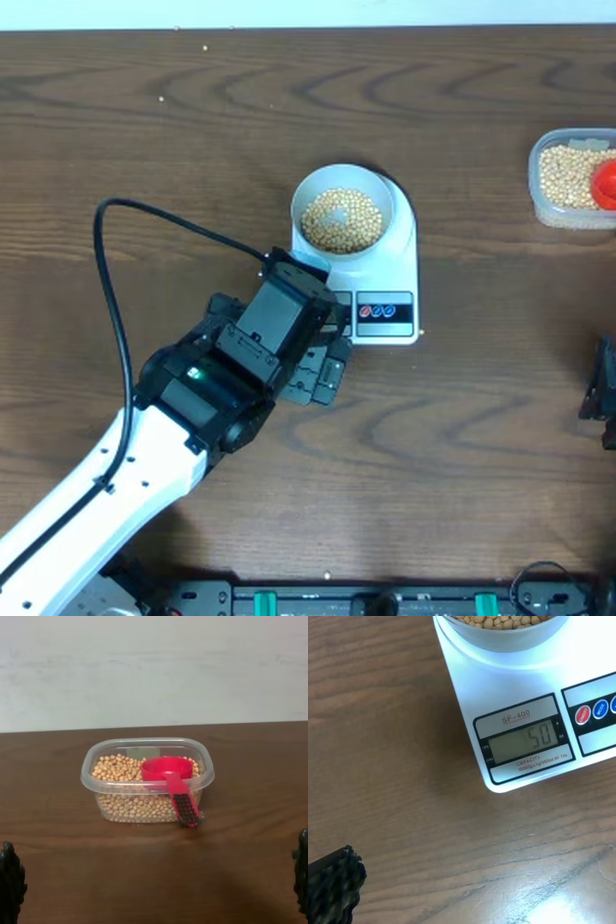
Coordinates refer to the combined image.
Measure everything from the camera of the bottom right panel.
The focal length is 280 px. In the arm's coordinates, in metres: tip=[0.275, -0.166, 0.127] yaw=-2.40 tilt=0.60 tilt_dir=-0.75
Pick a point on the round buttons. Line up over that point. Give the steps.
Round buttons: pixel (600, 707)
Spot straight below the gripper: (500, 834)
Error right in the picture ≈ 0.078 m
Error up in the picture ≈ 0.100 m
Picture right, in the arm's axes = (cos(yaw), sin(yaw)) = (cos(-2.40), sin(-2.40)) = (-0.737, -0.675)
Picture up, in the arm's axes = (-sin(yaw), cos(yaw)) = (0.675, -0.737)
Move = error right × picture right + error up × picture up = 0.078 × (-0.737, -0.675) + 0.100 × (0.675, -0.737) = (0.010, -0.126) m
New position = tip + move = (0.275, -0.166) + (0.010, -0.126) = (0.285, -0.292) m
Length of the move = √(0.010² + (-0.126)²) = 0.126 m
Lined up before moving (within 0.02 m)? 0.126 ≥ 0.02, so no
